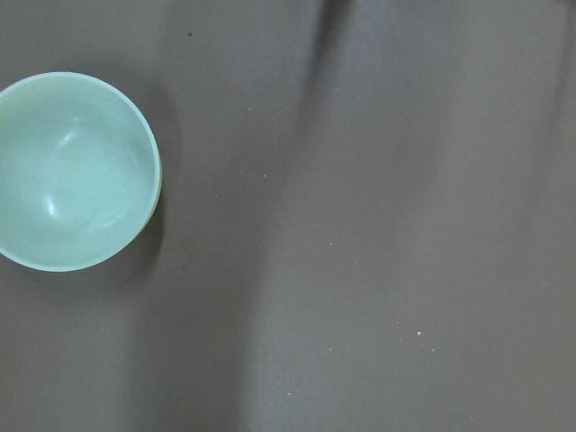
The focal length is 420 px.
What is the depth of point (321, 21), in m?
0.340
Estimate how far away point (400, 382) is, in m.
0.335
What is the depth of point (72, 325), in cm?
33.3
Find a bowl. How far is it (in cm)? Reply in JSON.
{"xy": [81, 170], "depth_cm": 33.2}
